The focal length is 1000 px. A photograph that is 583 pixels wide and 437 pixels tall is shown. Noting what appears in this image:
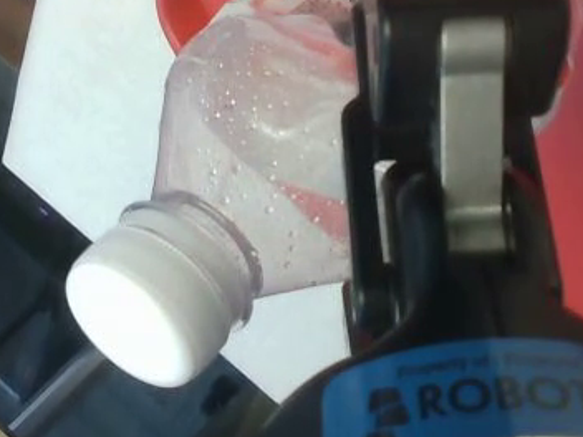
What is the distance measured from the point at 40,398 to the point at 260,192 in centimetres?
140.4

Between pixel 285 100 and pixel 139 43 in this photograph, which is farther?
pixel 139 43

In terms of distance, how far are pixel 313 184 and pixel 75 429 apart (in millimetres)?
2984

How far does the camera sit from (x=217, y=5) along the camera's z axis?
45.9 cm

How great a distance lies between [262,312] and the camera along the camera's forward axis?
0.588 metres

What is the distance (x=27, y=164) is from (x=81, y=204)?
0.046 meters

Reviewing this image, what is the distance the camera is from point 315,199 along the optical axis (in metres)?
0.211

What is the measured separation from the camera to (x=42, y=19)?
54.2cm

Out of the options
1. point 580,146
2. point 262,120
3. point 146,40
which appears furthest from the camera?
point 146,40

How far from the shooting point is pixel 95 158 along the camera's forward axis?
0.593 metres

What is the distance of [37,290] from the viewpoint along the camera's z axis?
148.4 centimetres

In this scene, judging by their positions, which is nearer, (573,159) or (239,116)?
(239,116)

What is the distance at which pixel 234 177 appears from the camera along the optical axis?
0.212 meters

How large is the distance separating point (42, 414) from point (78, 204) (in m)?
0.945

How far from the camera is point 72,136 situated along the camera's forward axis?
0.594m

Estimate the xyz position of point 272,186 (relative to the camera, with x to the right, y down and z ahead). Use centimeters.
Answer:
(-0.4, -0.7, 21.1)

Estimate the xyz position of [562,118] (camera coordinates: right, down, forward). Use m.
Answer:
(0.104, -0.039, 0.388)

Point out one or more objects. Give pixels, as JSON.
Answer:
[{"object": "cap", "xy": [153, 308]}]
